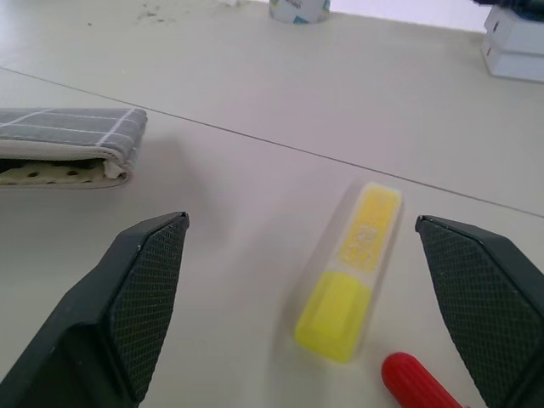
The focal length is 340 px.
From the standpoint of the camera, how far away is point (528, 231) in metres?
0.19

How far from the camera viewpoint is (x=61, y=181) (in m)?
0.19

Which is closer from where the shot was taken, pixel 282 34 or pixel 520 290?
pixel 520 290

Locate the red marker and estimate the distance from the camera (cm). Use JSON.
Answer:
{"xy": [416, 385], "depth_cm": 12.1}

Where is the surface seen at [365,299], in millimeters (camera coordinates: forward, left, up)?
(153, -45, -44)

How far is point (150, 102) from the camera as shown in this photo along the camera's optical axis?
31.2 cm

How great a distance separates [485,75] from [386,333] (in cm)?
34.6

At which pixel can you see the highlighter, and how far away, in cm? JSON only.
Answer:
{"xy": [352, 273], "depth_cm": 16.1}

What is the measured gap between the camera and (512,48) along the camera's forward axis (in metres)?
0.35

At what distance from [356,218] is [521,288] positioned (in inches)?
5.12

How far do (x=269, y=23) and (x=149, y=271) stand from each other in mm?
509

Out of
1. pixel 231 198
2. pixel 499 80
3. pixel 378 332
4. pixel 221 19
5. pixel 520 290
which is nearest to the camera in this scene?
pixel 520 290

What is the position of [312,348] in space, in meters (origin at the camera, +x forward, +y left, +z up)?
(0.141, -0.019, -0.061)

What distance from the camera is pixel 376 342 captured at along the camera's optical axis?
0.466 ft

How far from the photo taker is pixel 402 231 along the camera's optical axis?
189 millimetres

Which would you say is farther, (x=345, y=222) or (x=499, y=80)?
(x=499, y=80)

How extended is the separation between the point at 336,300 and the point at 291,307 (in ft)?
0.07

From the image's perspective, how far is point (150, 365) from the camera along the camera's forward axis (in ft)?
0.23

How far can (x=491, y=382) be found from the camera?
6.5cm
